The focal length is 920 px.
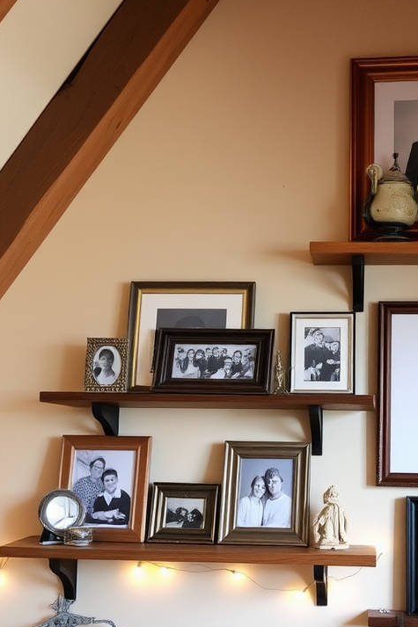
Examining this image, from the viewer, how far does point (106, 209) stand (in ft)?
8.82

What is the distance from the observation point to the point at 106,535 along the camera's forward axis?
2.51 metres

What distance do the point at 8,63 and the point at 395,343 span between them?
1207 millimetres

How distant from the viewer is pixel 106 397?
244 cm

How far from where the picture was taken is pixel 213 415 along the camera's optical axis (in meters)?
2.56

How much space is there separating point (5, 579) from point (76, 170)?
1.16m

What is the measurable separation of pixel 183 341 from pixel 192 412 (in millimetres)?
206

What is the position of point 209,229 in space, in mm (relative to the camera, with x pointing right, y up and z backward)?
(4, 236, -2630)

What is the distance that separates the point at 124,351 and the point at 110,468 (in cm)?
33

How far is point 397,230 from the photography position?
7.80 feet

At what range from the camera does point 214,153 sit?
2.66 meters

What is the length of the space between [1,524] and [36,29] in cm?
134

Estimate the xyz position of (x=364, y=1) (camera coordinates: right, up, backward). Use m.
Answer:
(0.45, 0.89, -2.65)

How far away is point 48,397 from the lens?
2485 millimetres

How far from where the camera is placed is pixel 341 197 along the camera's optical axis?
258 cm

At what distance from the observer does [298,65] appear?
8.72 ft

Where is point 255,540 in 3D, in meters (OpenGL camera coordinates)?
(0.12, -0.61, -2.42)

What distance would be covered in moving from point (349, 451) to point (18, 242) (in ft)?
3.41
